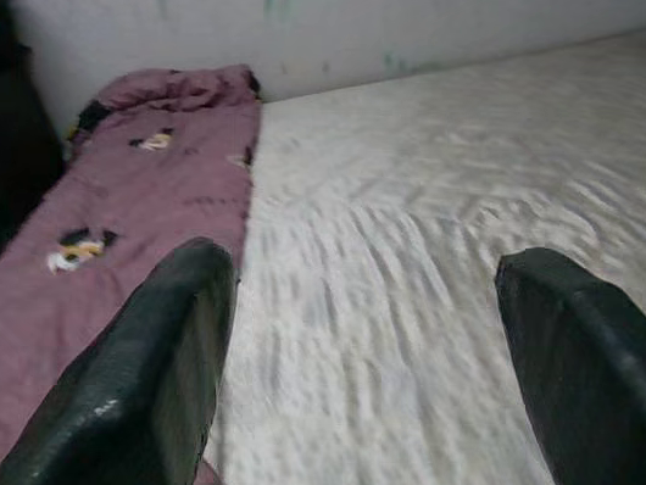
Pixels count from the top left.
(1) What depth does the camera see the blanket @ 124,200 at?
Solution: Somewhere near 0.933 metres.
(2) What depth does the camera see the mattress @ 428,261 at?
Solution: Somewhere near 0.648 metres.
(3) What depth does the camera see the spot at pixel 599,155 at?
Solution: Somewhere near 0.829 metres.
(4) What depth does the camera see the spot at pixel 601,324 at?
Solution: Somewhere near 0.068 metres.
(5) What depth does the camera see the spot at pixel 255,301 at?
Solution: Somewhere near 0.637 metres.
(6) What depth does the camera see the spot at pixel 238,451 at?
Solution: Somewhere near 0.445 metres.
